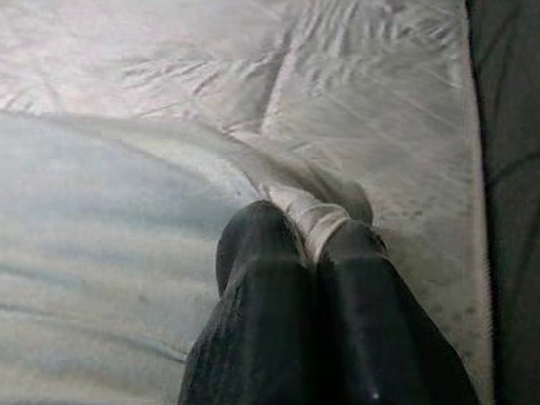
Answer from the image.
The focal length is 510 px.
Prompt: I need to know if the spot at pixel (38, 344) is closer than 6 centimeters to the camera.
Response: nope

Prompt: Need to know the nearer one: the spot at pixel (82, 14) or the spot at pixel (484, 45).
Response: the spot at pixel (484, 45)

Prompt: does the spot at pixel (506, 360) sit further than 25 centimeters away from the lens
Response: yep

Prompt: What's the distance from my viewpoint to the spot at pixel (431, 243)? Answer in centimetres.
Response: 57.8 centimeters

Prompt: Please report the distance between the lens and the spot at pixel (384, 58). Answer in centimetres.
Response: 88.7 centimeters

